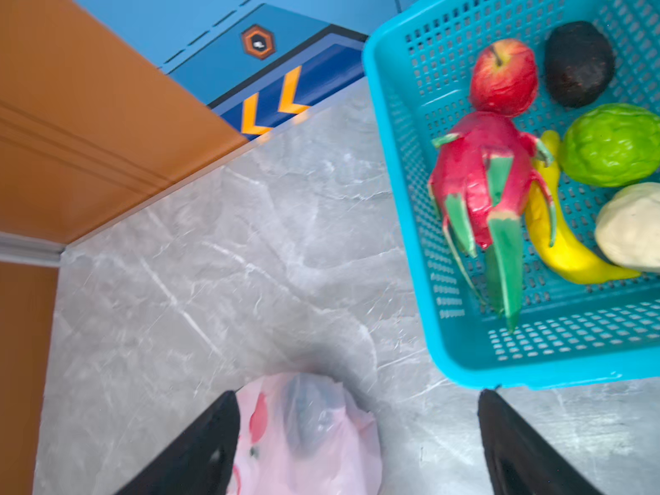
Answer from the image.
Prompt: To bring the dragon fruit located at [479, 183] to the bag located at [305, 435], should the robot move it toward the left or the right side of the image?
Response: left

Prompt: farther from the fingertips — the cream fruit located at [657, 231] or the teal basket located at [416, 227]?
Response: the cream fruit

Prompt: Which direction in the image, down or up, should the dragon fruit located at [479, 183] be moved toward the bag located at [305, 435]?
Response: down

